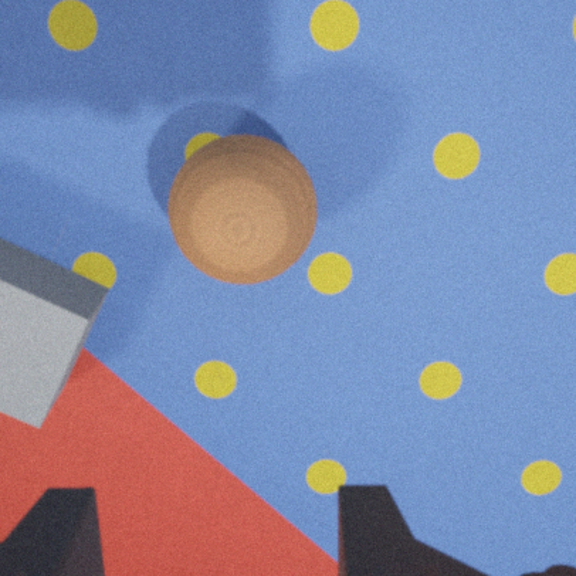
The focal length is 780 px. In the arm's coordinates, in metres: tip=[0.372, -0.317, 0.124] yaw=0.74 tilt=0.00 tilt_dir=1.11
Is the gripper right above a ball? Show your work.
Ball: pixel (243, 209)
Where the gripper would land: (257, 265)
Offset right in the image ≈ -0.002 m
Offset up in the image ≈ 0.015 m
Image right, in the arm's axes = (cos(yaw), sin(yaw)) = (cos(0.74), sin(0.74)) = (0.738, 0.674)
Image up, in the arm's axes = (-sin(yaw), cos(yaw)) = (-0.674, 0.738)
Move = offset right × image right + offset up × image up = -0.002 × (0.738, 0.674) + 0.015 × (-0.674, 0.738) = (-0.012, 0.010) m
Goal = tip + move = (0.372, -0.317) + (-0.012, 0.010) = (0.360, -0.307) m
Distance to move = √((-0.012)² + 0.010²) = 0.016 m
Lined up (within 0.02 m)? 0.016 < 0.02, so yes
